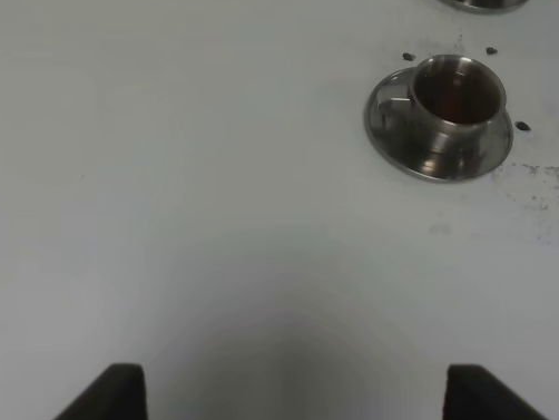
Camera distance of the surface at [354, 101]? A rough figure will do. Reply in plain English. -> The camera sees the surface at [354, 101] at a depth of 46 cm.
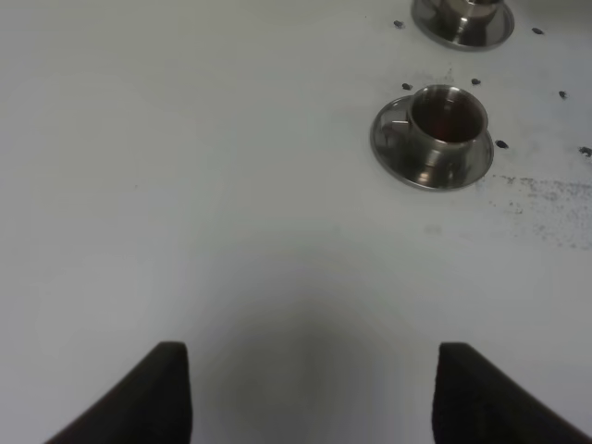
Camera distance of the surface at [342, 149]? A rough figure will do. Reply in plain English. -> The camera sees the surface at [342, 149] at a depth of 44 cm.
